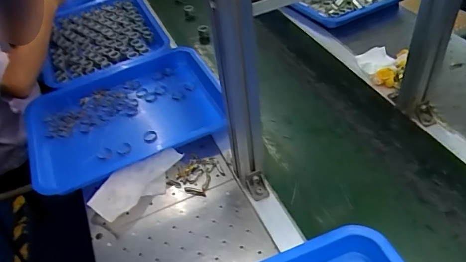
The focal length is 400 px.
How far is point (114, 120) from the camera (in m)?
0.78
